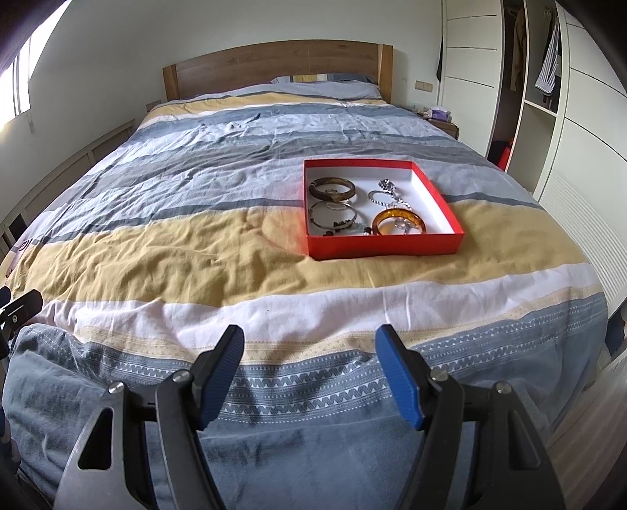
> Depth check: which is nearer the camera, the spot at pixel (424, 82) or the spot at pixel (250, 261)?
the spot at pixel (250, 261)
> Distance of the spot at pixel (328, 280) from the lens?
255 mm
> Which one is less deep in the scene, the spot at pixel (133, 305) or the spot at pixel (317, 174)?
the spot at pixel (133, 305)
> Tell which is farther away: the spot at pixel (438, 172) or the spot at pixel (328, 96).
the spot at pixel (328, 96)
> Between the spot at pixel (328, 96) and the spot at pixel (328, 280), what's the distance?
1525 mm
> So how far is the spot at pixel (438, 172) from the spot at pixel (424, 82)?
1840 mm
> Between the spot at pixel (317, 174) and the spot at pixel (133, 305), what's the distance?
355 mm
